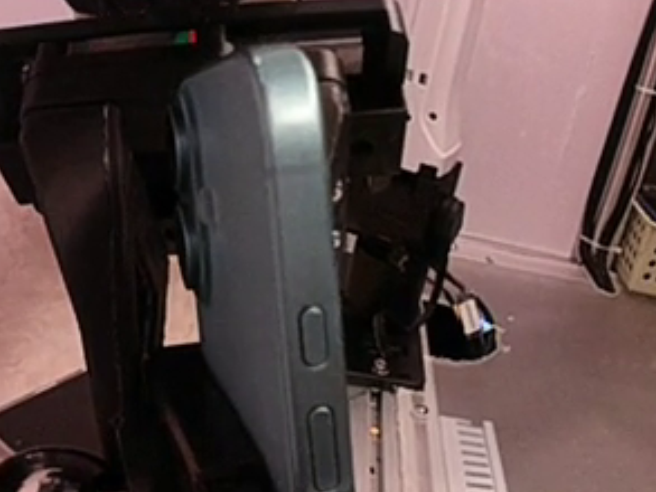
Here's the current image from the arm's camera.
Q: For the spot at 204,135 and the spot at 10,61, whose distance to the camera is larger?
A: the spot at 10,61
Q: The spot at 525,61 or the spot at 267,92: which one is farther away from the camera?
A: the spot at 525,61
Q: Guess how far the spot at 260,320 is from the lens.
A: approximately 0.089 m
Q: Compute the depth of the spot at 422,52 in camera coordinates.
A: approximately 0.531 m
Q: Distance of the spot at 30,117 from the lens?
A: approximately 0.158 m
Q: How far does the spot at 10,61 sit from the spot at 525,61?
A: approximately 0.682 m
Q: Estimate how far the spot at 204,135 lies from the spot at 267,92 in the physical scene.
A: approximately 0.016 m
